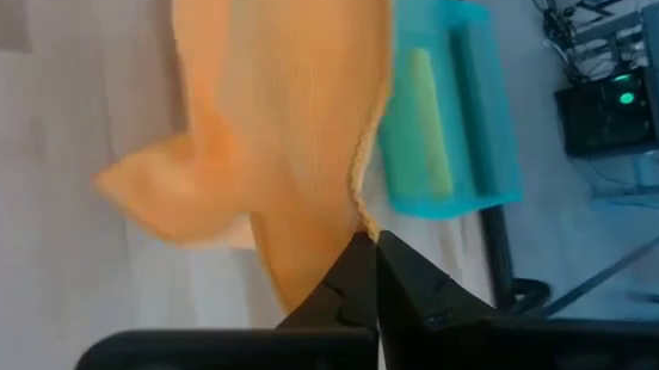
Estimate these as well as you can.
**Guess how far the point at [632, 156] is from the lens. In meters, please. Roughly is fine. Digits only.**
2.51

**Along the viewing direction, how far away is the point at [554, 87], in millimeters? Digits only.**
2511

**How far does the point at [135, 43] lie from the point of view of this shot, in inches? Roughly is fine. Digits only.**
12

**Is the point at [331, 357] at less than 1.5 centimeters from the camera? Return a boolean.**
False

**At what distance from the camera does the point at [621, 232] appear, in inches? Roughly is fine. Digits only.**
113

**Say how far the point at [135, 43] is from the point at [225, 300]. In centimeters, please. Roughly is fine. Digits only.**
22

